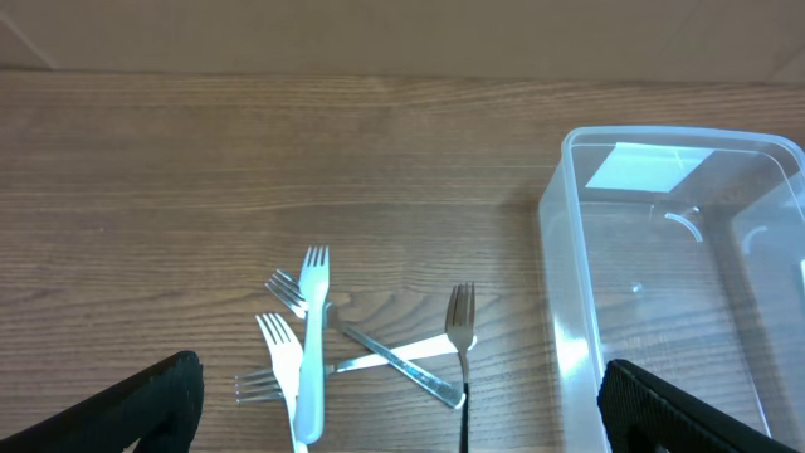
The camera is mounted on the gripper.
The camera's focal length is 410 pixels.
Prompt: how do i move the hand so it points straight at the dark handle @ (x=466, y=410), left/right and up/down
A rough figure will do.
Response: Right: 5 centimeters; down: 20 centimeters.

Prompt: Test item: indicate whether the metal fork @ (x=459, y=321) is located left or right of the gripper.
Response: Right.

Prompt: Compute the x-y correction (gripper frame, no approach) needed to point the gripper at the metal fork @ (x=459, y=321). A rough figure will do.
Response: Right: 5 centimeters; down: 15 centimeters.

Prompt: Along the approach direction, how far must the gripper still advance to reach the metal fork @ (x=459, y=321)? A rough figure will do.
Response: 21 centimeters.

